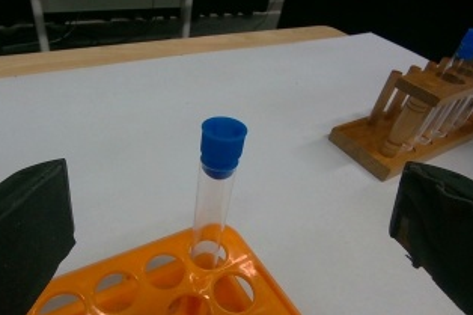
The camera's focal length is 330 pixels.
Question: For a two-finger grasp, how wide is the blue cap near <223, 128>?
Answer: 1.5 centimeters.

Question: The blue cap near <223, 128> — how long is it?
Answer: 2.3 centimeters.

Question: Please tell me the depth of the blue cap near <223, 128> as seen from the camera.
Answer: 12.0 centimeters.

